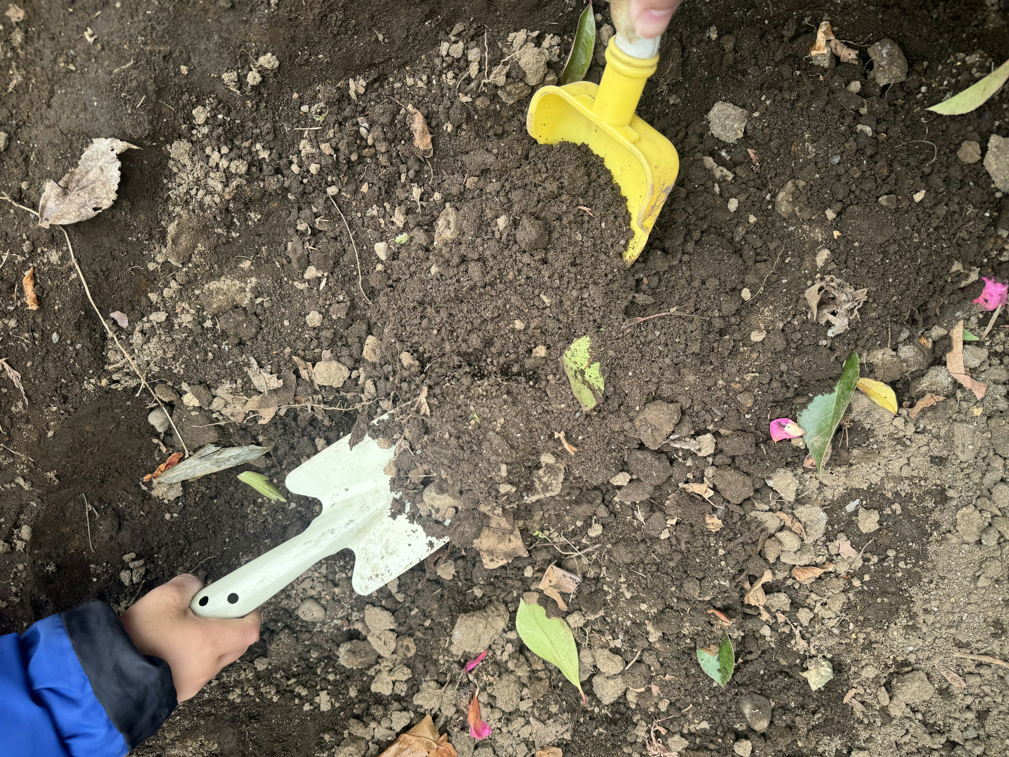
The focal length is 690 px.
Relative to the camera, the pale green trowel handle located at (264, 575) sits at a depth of 45.2cm.
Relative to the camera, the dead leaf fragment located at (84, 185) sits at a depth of 43.9cm.
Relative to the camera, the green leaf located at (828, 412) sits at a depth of 43.5cm.
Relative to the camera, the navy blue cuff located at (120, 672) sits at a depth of 40.7cm.
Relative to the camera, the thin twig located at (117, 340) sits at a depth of 46.9cm.
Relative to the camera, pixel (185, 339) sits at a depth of 47.8cm.
